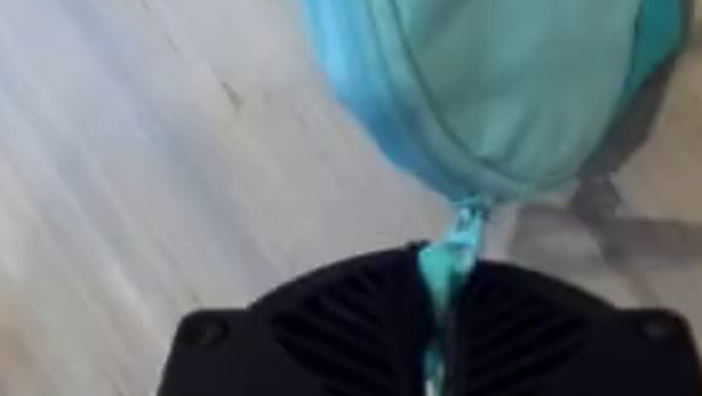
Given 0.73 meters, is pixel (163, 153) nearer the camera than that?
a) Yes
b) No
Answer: a)
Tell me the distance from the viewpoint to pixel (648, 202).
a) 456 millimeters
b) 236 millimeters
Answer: b)
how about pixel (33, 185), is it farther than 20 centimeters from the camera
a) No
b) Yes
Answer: b)
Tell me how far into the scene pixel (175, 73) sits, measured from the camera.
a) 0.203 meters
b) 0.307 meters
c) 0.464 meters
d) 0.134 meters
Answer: b)
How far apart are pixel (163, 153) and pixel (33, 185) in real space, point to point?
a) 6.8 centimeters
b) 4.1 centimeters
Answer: a)
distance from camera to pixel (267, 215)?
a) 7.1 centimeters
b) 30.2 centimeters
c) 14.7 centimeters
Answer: b)
